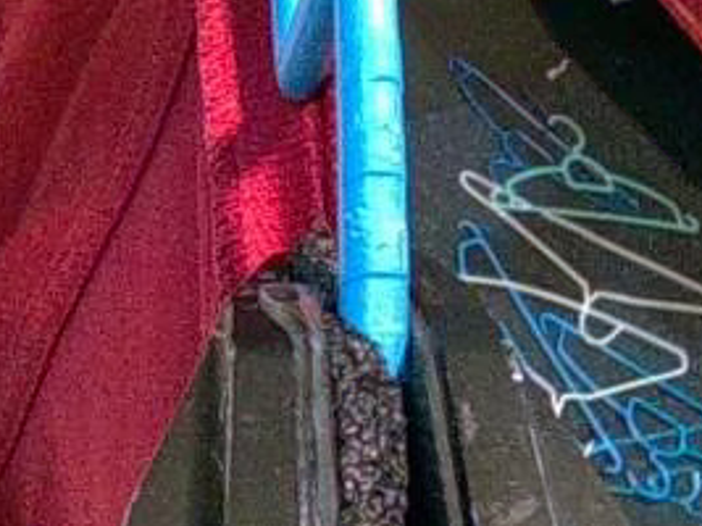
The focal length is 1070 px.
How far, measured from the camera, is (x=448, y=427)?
78 millimetres

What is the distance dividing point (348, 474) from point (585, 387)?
119.2cm

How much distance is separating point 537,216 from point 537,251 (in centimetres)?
5.4

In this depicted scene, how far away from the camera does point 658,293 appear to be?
136.7 cm

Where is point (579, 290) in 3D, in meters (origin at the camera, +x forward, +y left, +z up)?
(1.315, -0.267, -0.029)

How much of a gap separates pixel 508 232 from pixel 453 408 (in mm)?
1254

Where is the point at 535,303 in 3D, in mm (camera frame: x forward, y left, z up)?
(1270, -208, -43)

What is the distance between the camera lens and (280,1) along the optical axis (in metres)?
0.12

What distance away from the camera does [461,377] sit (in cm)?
8.1

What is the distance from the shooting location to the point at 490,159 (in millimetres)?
1379

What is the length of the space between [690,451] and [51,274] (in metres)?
1.17

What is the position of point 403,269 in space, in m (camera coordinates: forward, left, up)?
(0.086, -0.004, 0.000)

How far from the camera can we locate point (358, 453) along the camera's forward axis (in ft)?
0.25

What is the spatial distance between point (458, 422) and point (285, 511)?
0.01 metres

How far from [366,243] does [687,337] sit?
51.98 inches

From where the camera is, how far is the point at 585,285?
1.32m

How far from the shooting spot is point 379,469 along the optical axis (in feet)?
0.25

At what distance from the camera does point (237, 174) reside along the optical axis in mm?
117
